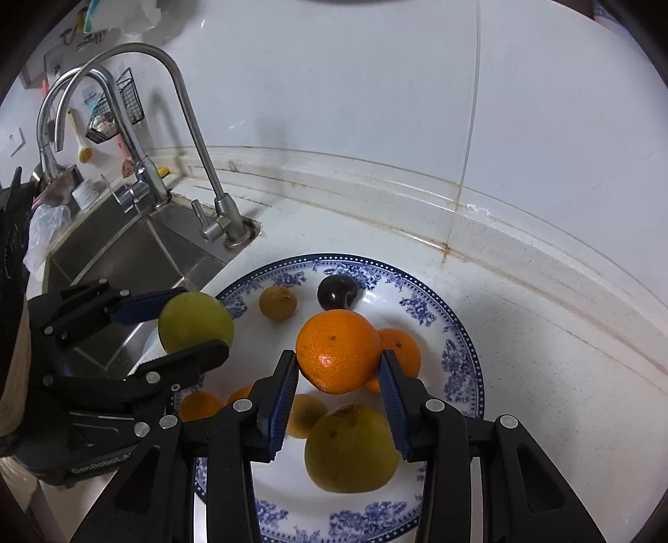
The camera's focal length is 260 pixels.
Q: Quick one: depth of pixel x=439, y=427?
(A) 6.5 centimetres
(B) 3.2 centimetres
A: A
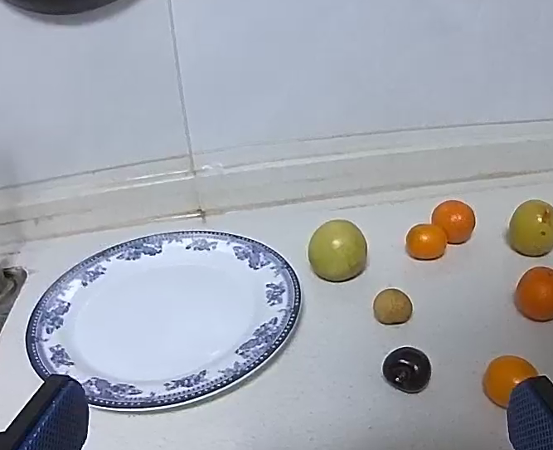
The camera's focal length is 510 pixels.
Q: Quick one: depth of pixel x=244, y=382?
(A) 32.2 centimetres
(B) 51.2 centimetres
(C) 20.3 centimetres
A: A
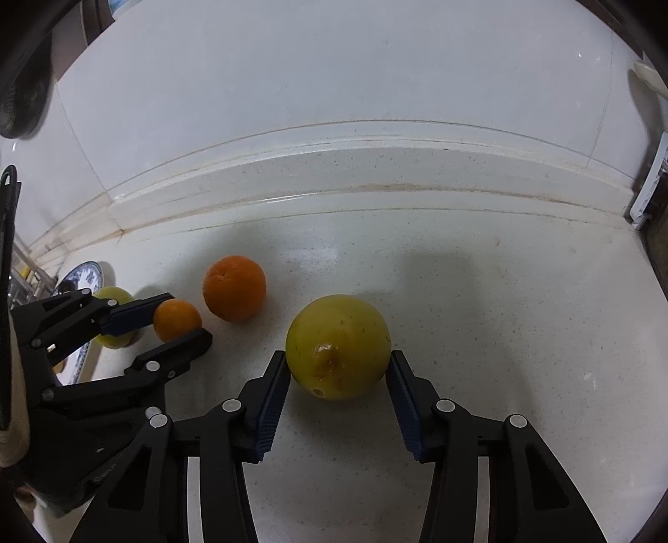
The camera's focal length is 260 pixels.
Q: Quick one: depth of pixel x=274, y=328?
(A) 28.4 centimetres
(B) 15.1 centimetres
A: B
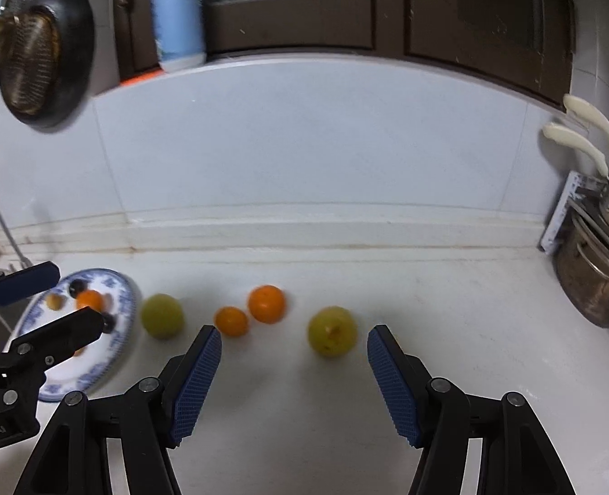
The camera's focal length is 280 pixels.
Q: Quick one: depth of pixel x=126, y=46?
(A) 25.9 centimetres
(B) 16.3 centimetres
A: A
